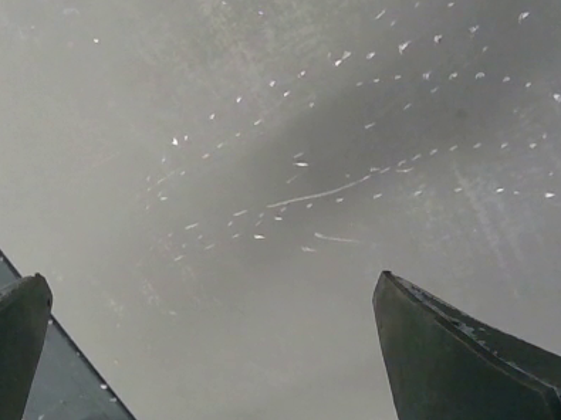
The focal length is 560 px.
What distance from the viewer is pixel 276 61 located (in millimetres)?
220

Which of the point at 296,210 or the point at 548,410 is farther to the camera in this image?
the point at 296,210

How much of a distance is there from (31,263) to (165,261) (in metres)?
0.084

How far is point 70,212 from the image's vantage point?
0.275 metres

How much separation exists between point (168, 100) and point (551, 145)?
0.492ft

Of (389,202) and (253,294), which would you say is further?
(253,294)

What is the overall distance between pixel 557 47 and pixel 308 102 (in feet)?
0.285

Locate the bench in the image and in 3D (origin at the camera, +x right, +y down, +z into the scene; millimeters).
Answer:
[337, 40], at (21, -63, 211)

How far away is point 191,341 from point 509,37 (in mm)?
202

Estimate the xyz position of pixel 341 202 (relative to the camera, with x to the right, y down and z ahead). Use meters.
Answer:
(0.025, -0.003, 0.237)

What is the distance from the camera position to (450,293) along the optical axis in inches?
9.54

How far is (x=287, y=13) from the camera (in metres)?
0.211

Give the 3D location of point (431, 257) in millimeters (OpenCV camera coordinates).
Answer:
(62, 20, 238)

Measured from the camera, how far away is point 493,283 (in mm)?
236

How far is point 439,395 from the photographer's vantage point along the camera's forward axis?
112 millimetres

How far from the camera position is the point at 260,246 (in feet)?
0.840

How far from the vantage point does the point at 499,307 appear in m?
0.240

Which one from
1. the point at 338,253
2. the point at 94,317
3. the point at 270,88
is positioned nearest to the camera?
the point at 270,88
